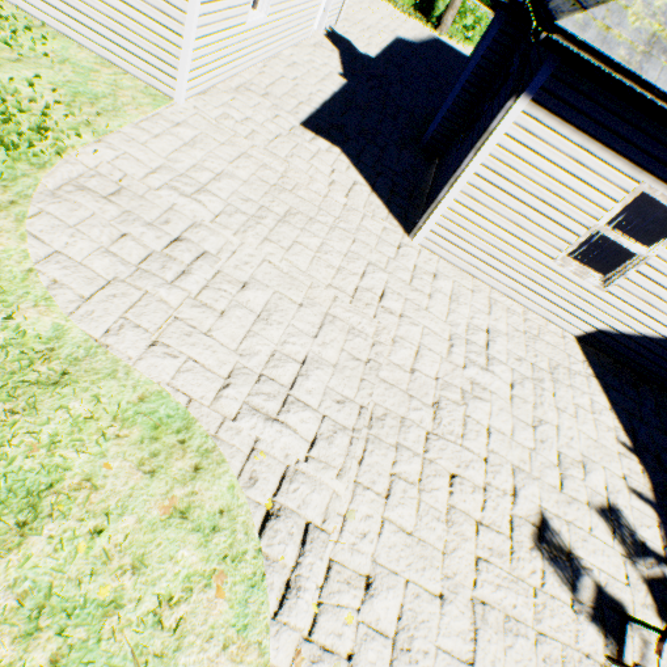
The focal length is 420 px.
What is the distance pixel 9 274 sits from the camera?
403 cm

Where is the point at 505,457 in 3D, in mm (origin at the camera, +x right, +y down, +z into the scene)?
(2162, 1586, 5519)

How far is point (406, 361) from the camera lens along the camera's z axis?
5810 mm

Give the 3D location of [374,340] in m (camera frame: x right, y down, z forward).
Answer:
(0.53, 0.09, 5.77)

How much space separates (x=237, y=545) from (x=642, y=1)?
297 inches

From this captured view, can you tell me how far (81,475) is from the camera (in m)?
3.30

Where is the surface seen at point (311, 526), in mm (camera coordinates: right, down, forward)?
(-220, 1795, 3898)

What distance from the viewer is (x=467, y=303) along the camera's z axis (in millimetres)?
7303

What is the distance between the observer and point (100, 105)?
20.6ft

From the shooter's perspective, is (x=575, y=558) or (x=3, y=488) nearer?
(x=3, y=488)

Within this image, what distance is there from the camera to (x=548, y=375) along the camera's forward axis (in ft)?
23.1

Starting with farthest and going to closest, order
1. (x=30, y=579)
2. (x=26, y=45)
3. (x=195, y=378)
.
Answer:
(x=26, y=45) → (x=195, y=378) → (x=30, y=579)

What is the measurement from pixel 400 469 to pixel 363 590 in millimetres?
1308

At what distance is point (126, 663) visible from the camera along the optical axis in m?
2.78

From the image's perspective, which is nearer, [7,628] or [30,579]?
[7,628]

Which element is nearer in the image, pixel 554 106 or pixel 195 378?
pixel 195 378

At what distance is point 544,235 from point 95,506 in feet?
23.6

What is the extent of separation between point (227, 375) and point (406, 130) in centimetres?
917

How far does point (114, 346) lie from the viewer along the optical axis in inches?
160

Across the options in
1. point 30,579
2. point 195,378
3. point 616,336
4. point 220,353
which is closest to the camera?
point 30,579

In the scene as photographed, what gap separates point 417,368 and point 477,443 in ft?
3.91

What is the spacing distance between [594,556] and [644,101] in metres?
5.41

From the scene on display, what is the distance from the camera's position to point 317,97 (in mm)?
9898
